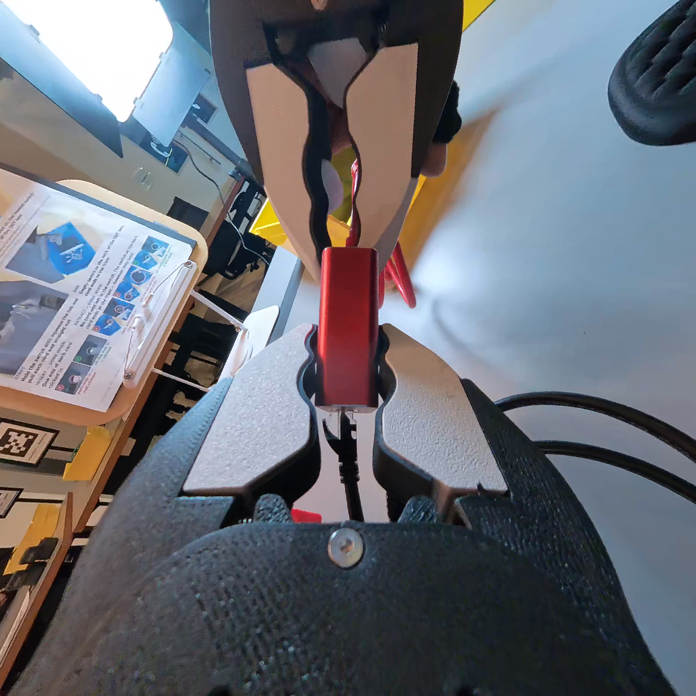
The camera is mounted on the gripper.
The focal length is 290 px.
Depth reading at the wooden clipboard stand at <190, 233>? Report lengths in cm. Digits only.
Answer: 49.6
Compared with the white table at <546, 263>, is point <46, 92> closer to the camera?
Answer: No
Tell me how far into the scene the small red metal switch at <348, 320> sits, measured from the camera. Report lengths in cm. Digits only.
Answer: 11.0
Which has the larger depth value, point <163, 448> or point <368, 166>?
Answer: point <368, 166>
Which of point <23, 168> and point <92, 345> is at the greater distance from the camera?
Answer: point <23, 168>
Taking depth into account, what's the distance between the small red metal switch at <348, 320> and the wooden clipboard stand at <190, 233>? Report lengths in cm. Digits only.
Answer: 50.4
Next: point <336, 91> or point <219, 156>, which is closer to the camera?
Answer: point <336, 91>
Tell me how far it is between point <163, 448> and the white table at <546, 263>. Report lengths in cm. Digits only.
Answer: 25.2
